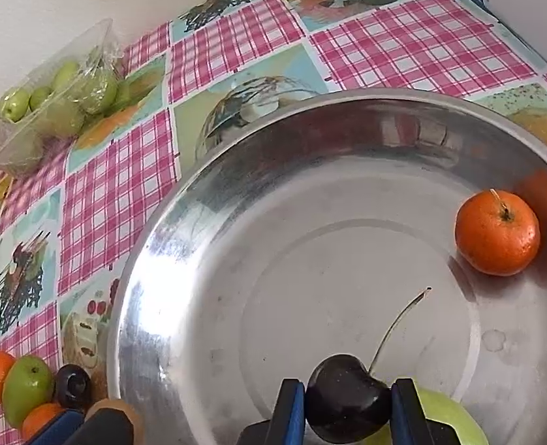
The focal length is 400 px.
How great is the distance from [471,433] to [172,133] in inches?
11.17

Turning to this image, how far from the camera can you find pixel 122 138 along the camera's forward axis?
335mm

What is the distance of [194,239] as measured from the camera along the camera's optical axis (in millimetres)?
222

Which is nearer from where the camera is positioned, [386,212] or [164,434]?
[164,434]

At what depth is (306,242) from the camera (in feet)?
0.684

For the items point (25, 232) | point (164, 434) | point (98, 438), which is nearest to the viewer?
point (98, 438)

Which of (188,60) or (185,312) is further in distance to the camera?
(188,60)

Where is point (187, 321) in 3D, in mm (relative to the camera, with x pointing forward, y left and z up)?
(211, 48, -52)

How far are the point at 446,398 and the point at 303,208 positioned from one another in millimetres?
126

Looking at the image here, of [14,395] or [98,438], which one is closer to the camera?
[98,438]

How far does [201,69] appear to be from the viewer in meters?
0.335

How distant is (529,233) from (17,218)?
44.0 cm

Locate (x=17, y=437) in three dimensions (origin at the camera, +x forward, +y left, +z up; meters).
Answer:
(0.236, 0.213, -0.153)

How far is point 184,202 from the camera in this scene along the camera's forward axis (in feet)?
0.715

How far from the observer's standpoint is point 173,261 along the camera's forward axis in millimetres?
216

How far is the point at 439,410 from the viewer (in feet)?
0.377

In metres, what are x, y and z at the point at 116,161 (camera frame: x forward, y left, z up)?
(0.323, 0.135, 0.056)

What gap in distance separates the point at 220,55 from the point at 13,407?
32.0 centimetres

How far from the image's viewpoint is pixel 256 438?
3.52 inches

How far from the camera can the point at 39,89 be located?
431mm

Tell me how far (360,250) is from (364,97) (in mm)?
80

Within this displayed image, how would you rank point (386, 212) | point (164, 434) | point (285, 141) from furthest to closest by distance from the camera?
point (285, 141) > point (386, 212) > point (164, 434)

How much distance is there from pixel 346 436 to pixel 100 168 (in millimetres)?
304
